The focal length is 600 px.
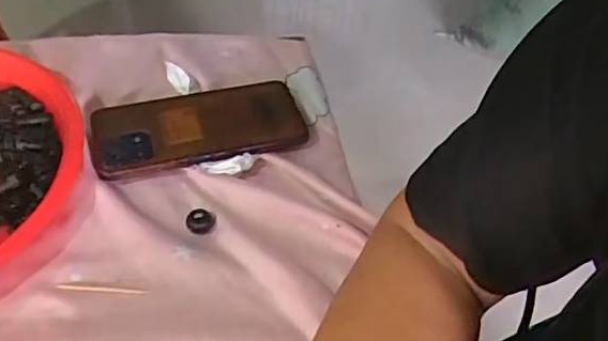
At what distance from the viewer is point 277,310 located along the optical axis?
0.388 m

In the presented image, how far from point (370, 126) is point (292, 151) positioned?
4.054 feet

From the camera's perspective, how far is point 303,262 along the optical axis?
0.412 m

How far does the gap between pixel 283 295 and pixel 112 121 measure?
0.654ft

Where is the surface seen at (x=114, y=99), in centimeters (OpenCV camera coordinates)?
(-15.8, -5.9, 50.0)

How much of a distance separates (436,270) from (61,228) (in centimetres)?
25.4

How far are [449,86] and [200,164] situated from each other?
1.390 metres

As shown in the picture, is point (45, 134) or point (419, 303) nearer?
point (419, 303)

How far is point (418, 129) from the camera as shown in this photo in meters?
1.747

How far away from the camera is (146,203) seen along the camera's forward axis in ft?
1.458

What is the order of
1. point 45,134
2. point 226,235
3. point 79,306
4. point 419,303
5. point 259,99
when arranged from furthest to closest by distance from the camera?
point 259,99, point 45,134, point 226,235, point 79,306, point 419,303

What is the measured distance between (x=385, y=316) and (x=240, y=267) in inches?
4.91

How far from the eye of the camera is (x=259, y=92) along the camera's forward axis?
0.517 meters

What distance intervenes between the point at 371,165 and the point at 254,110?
1225mm

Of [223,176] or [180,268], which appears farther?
[223,176]

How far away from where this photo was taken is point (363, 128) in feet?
5.503

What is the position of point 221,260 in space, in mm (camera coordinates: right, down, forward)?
(-56, 61, 408)

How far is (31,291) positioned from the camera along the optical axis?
0.382 m

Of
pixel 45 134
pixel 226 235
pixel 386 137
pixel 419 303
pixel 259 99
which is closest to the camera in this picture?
pixel 419 303

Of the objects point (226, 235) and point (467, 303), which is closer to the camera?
point (467, 303)

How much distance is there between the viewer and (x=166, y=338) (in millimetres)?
367

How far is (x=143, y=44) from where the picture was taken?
56.6 cm

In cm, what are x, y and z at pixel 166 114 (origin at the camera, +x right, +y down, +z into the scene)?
(-11.1, -4.5, 48.4)
